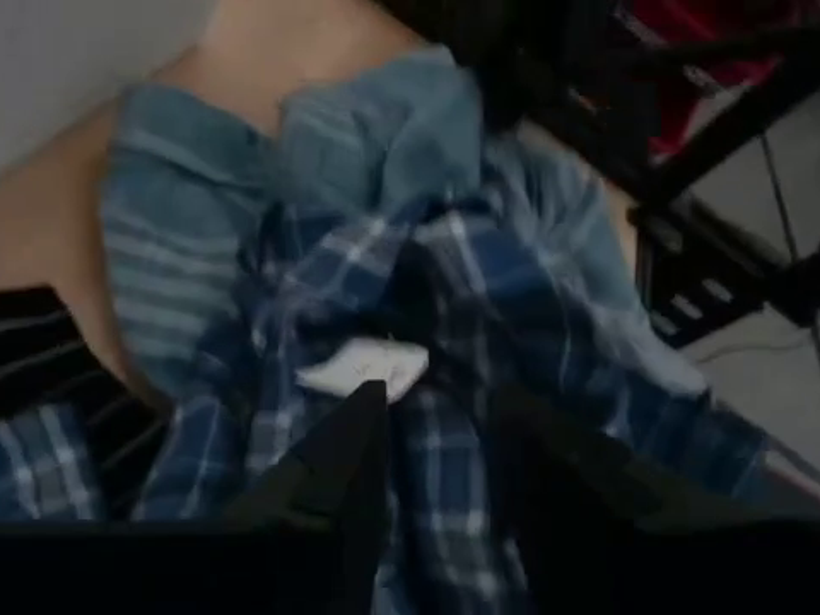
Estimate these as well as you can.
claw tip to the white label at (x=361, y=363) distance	11.0cm
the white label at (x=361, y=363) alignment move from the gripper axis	2.3cm left, 3.7cm down
